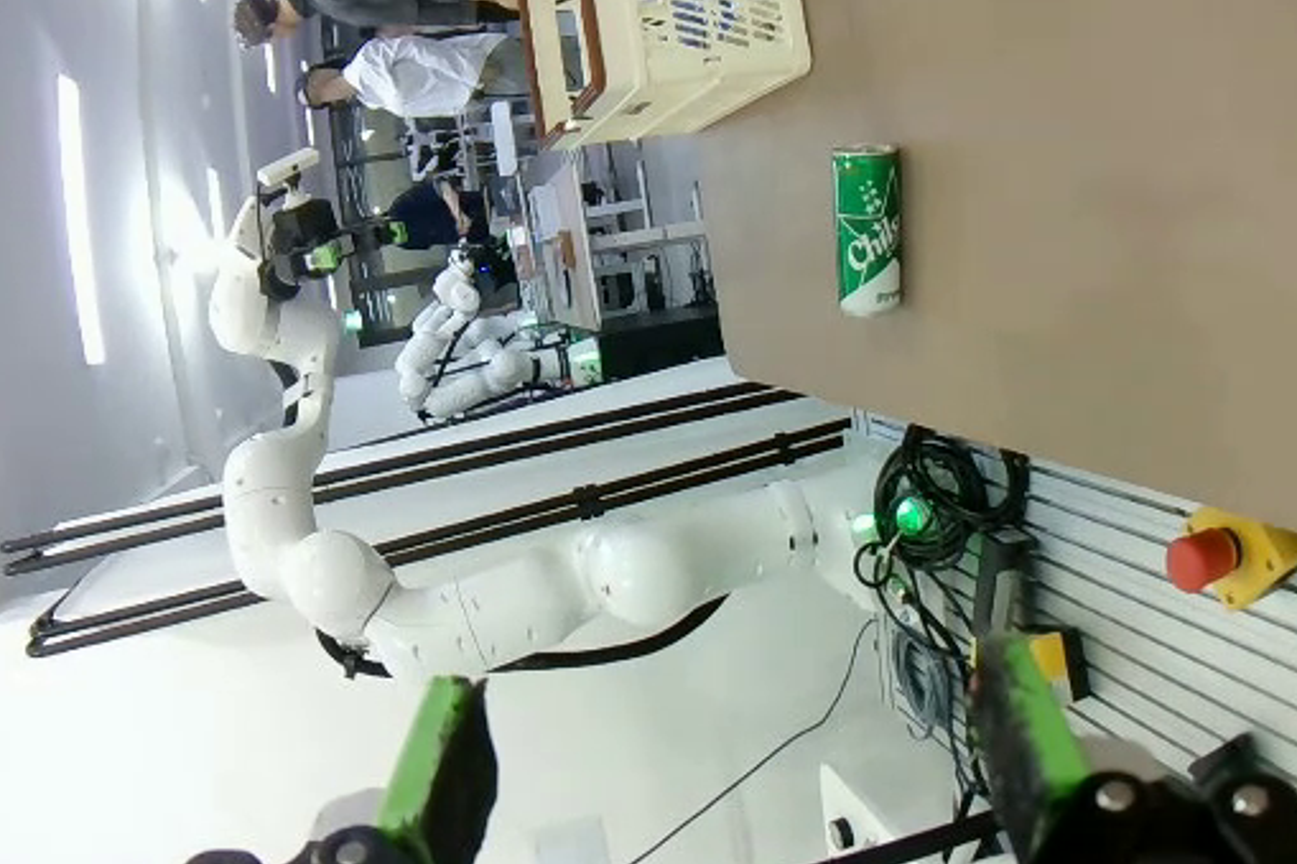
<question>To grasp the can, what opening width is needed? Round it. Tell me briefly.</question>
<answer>5 centimeters or so.</answer>
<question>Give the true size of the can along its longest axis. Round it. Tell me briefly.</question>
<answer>I'd say 14 centimeters.</answer>
